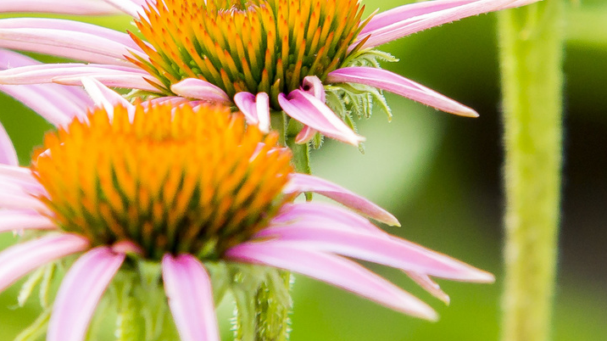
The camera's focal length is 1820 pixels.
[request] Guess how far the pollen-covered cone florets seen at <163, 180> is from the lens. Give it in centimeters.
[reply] roughly 23.5 cm
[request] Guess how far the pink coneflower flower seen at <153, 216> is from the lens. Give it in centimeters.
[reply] roughly 23.6 cm
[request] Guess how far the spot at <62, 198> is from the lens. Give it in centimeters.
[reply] roughly 24.2 cm
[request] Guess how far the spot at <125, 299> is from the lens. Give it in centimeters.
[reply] roughly 24.0 cm
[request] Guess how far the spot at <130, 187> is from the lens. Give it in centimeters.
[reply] roughly 23.4 cm
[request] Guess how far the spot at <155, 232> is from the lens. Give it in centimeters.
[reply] roughly 23.8 cm
